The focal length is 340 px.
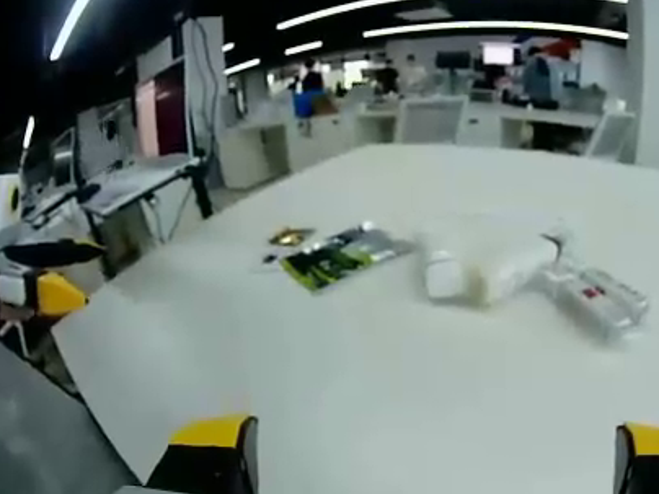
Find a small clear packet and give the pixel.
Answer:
[594, 297]

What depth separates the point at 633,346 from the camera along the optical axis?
0.214m

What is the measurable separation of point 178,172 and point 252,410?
594 millimetres

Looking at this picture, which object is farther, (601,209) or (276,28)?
(276,28)

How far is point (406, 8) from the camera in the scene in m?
4.960

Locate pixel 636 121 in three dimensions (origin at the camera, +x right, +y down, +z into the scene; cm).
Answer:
(227.6, -106.9, 174.7)

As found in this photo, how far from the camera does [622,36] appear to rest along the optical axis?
334.7 cm

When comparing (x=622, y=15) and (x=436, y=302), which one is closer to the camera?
(x=436, y=302)

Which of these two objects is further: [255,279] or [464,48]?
[464,48]

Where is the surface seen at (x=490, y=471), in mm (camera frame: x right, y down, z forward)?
(95, 147, 170)

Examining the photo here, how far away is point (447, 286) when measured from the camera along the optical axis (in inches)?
13.34

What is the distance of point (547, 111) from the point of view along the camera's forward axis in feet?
7.378

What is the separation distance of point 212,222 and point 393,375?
23.09 inches

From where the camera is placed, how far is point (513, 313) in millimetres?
302

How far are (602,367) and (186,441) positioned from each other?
0.991 ft

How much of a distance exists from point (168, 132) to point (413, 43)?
20.505 feet

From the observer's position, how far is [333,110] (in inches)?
117.84

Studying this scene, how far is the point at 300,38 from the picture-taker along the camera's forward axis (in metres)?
5.366
